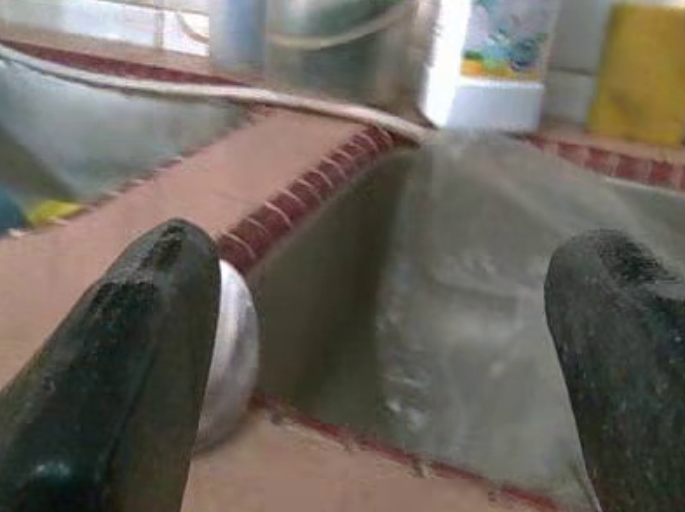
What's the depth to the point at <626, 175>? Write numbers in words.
Four hundred fifty-six millimetres
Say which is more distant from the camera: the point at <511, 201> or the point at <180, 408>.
The point at <511, 201>
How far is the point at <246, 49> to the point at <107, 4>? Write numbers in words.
One hundred eighty-nine millimetres
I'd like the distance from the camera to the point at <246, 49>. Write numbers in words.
Five hundred thirty-four millimetres
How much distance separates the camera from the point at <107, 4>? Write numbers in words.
Six hundred thirty-two millimetres
